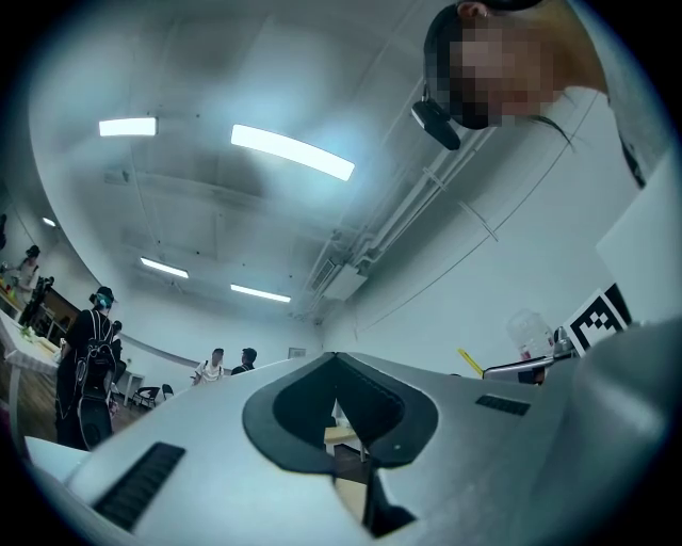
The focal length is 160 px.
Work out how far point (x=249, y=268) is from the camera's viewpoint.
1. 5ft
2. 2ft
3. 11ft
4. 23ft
3
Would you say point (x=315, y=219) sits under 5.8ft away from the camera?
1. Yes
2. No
2
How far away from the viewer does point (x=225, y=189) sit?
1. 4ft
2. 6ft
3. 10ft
2
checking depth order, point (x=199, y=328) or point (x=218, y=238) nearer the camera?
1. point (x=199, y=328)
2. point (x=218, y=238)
2
